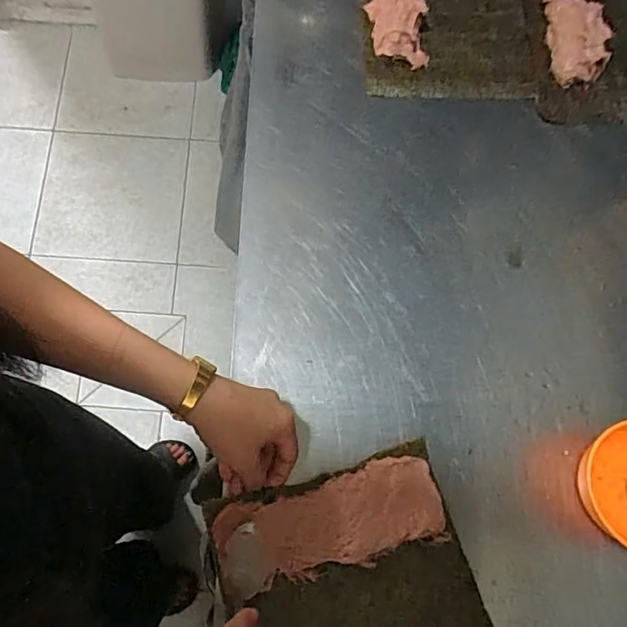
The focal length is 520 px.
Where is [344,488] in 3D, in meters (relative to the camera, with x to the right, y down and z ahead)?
(0.024, 0.147, 0.433)

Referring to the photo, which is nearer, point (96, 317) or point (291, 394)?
point (96, 317)

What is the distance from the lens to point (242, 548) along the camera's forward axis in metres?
0.399

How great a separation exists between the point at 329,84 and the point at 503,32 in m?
0.202

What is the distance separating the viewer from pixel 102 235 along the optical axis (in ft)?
4.548

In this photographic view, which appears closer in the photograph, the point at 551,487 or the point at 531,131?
the point at 551,487

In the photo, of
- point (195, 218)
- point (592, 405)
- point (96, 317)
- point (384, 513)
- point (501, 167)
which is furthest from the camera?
point (195, 218)

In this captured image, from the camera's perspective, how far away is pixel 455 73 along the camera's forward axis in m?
0.598

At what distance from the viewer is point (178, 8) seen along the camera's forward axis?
4.671 feet

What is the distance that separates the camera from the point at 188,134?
1454mm

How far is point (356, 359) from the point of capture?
486mm

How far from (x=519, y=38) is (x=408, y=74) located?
13.4 centimetres

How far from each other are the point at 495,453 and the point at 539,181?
27.9 cm

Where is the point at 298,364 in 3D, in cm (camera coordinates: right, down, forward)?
(-1.5, 4.7, 47.6)

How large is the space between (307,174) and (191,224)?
0.910 m

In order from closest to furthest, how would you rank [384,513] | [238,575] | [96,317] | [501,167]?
[96,317], [238,575], [384,513], [501,167]

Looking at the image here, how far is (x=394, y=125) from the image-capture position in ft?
1.845

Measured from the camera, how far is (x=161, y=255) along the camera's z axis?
1352mm

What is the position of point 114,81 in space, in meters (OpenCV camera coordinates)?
(-0.597, -0.692, 1.499)

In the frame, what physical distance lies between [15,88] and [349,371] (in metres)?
1.484

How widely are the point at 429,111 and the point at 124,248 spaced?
1021mm

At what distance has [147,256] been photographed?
134.9 centimetres

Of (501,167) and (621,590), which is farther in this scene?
(501,167)
